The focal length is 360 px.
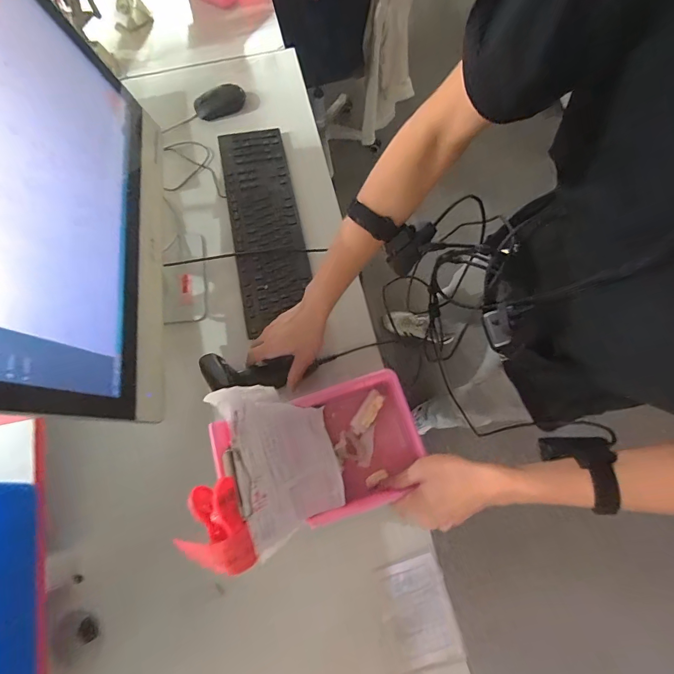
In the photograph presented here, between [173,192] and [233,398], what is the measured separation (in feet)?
1.714

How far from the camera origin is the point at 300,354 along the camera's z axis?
1.661 feet

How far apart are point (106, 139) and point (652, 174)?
702 millimetres

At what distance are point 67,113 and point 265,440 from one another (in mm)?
515

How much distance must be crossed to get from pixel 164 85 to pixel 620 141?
2.912 feet

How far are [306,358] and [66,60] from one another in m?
0.522

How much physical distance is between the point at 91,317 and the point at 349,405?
1.157 feet

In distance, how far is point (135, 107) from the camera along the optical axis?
1.997ft

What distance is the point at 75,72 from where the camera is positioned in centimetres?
50.8

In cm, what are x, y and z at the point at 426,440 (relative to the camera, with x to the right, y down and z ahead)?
(32.2, 37.0, 130.1)

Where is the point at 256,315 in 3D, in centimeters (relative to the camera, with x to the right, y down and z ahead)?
(-13.6, -3.6, 61.2)

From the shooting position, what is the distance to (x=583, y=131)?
14.69 inches

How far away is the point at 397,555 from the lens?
1.683 feet

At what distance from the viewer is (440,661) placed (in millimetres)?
475

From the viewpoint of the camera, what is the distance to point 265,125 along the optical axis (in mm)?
758

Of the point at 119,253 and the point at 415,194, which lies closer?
the point at 415,194

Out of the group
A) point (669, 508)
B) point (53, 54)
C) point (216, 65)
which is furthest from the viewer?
point (216, 65)

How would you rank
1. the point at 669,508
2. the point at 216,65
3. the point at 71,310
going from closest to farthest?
1. the point at 669,508
2. the point at 71,310
3. the point at 216,65

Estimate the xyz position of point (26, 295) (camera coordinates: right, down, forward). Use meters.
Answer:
(-0.304, -0.041, 0.355)

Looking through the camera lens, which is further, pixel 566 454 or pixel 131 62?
pixel 131 62

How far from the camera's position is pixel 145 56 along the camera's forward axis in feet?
2.733

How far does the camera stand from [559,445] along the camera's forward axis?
16.80 inches

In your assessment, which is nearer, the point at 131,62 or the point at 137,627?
the point at 137,627
